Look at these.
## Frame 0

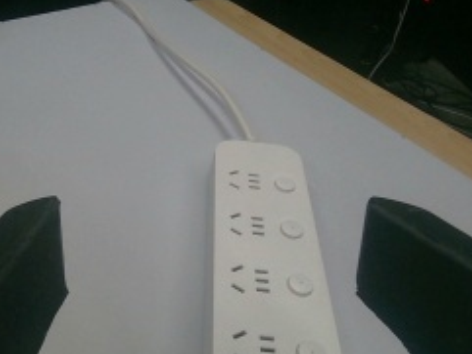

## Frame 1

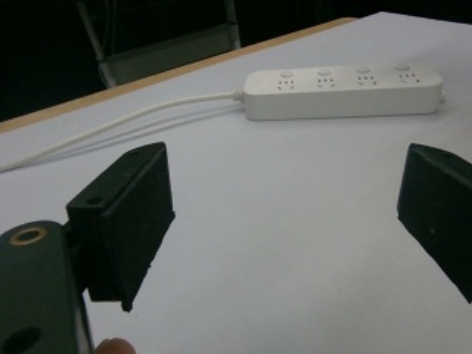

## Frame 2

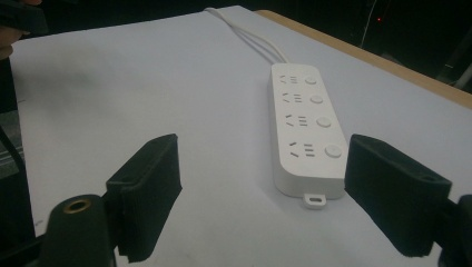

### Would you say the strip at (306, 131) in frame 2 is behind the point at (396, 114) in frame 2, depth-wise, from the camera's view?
no

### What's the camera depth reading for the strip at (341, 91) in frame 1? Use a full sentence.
The distance from the camera to the strip at (341, 91) in frame 1 comes out to 31 cm.

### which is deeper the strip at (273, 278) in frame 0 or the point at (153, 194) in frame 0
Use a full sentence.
In terms of distance to the camera, between the strip at (273, 278) in frame 0 and the point at (153, 194) in frame 0 the larger belongs to the point at (153, 194) in frame 0.

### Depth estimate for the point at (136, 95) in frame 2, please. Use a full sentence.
From where the picture was taken, the point at (136, 95) in frame 2 is about 33 cm away.

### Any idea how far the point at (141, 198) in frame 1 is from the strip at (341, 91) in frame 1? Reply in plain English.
Straight-line distance, the point at (141, 198) in frame 1 to the strip at (341, 91) in frame 1: 27 cm.

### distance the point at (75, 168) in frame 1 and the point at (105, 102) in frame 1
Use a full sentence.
Taking depth into account, the point at (75, 168) in frame 1 and the point at (105, 102) in frame 1 are 16 cm apart.

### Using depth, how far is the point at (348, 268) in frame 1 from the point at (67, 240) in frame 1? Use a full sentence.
Between the point at (348, 268) in frame 1 and the point at (67, 240) in frame 1, the distance is 16 cm.

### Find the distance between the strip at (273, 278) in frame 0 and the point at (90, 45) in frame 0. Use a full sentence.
Measured in 3D, the distance from the strip at (273, 278) in frame 0 to the point at (90, 45) in frame 0 is 36 cm.

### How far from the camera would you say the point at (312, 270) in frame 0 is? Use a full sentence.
The point at (312, 270) in frame 0 sits 26 cm from the camera.

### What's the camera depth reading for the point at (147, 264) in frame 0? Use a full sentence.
Looking through the camera, the point at (147, 264) in frame 0 is about 28 cm away.

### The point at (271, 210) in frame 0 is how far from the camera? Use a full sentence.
The point at (271, 210) in frame 0 appears at a camera distance of 29 cm.

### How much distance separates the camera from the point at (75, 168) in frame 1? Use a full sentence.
The point at (75, 168) in frame 1 has a depth from the camera of 33 cm.

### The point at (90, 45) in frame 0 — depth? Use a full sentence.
The picture puts the point at (90, 45) in frame 0 at a depth of 47 cm.

